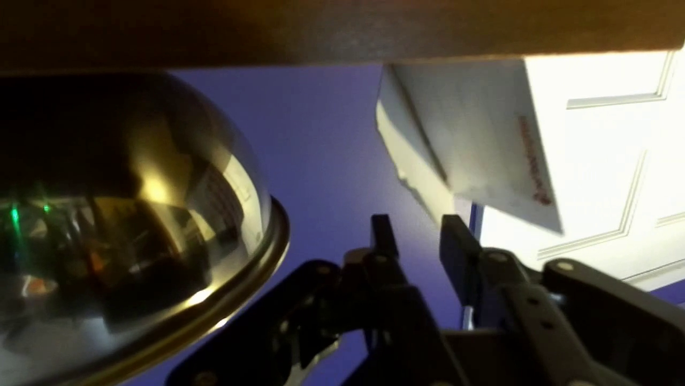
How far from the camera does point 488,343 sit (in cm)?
9.2

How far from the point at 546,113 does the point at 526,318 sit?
0.703m

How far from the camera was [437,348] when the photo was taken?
0.079 m

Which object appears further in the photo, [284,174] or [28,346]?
[284,174]

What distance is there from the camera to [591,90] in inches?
28.33

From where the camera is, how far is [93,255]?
0.104 metres

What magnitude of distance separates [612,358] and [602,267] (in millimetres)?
943

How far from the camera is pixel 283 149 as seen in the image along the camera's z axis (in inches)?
20.18

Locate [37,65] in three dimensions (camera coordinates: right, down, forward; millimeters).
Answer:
(-56, -24, 72)

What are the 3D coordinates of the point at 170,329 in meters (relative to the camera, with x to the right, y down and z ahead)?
(-0.050, 0.038, 0.112)

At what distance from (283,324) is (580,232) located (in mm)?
894

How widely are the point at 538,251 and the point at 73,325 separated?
2.735ft

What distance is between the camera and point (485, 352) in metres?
0.089

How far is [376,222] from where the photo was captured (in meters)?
0.159

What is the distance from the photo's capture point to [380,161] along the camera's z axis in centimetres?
57.3

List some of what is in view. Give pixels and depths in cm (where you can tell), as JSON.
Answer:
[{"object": "metal bowl", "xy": [145, 214], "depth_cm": 11.2}, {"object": "paper", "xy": [481, 140]}]

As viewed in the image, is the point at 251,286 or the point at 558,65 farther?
the point at 558,65

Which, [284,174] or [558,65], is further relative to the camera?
[558,65]
